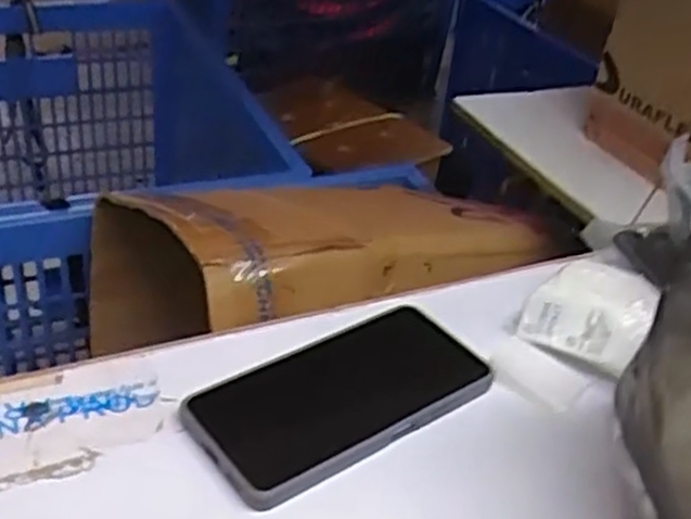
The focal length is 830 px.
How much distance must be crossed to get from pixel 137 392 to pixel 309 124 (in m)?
1.099

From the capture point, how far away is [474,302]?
0.543 metres

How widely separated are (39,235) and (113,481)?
28.17 inches

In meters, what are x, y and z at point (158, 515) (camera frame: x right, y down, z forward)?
(-0.088, 0.121, 0.388)

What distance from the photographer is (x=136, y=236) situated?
41.24 inches

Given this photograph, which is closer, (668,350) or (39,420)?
(668,350)

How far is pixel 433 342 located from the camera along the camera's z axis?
48.1cm

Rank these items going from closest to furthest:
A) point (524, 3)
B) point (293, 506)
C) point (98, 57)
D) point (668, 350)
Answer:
point (668, 350), point (293, 506), point (98, 57), point (524, 3)

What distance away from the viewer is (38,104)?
1762 mm

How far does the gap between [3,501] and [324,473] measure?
151 mm

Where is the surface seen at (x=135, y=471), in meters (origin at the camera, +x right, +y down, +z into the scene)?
(-0.103, 0.104, 0.400)

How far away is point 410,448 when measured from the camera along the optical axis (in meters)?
0.433

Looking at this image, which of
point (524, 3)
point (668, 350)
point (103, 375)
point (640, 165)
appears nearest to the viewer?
point (668, 350)

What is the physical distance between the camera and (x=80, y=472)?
1.294 feet

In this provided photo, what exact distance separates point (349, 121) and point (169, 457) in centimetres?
107.5

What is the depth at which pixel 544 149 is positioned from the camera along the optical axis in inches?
38.05

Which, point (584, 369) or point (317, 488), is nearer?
point (317, 488)

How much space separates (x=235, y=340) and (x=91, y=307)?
68.2 centimetres

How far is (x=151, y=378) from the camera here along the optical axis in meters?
0.448

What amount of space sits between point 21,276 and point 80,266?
8.0 centimetres

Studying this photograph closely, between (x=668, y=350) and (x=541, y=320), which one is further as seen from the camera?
(x=541, y=320)

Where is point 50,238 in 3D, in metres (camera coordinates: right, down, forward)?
(-0.380, -0.027, 1.055)

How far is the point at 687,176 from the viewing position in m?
0.505
